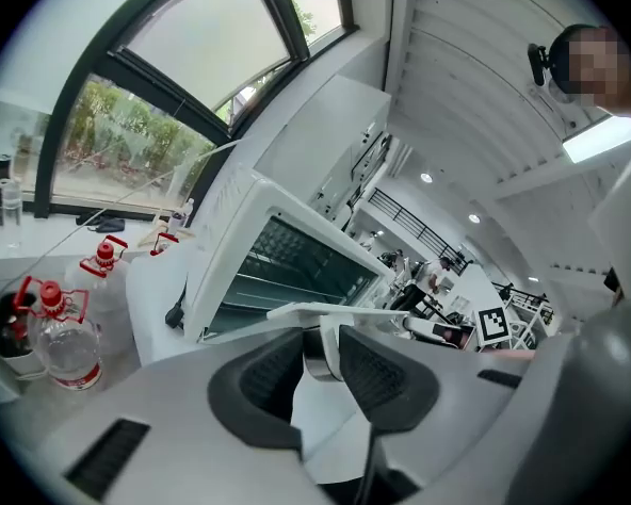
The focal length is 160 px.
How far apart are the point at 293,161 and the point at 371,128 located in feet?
1.692

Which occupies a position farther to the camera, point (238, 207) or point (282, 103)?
point (282, 103)

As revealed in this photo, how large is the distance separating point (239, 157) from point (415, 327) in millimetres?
1202

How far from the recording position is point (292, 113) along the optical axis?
80.4 cm

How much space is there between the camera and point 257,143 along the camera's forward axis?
86.5cm

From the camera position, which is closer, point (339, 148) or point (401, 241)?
point (339, 148)

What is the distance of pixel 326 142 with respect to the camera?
2.529 ft

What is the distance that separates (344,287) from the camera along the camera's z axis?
43.2 centimetres

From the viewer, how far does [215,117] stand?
679 millimetres

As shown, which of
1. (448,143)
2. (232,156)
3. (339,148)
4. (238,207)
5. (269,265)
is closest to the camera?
(238,207)

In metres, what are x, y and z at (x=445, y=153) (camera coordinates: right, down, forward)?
(1.780, -1.354, 1.628)

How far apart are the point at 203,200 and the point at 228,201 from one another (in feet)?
3.486

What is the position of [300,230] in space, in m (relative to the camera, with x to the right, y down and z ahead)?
(-0.020, -0.028, 0.207)

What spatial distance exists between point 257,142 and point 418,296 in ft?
10.477

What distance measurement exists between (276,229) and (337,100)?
36.27 inches

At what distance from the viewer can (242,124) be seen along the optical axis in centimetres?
83.7

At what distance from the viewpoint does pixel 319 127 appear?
775 mm

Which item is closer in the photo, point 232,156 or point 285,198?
point 285,198

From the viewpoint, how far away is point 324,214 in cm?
122.0

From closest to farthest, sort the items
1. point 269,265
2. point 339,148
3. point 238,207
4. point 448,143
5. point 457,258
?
point 238,207, point 269,265, point 339,148, point 448,143, point 457,258

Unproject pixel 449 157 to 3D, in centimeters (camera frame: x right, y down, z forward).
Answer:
(183.8, -130.8, 161.5)

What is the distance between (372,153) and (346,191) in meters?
0.375

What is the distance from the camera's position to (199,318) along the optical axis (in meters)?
0.190
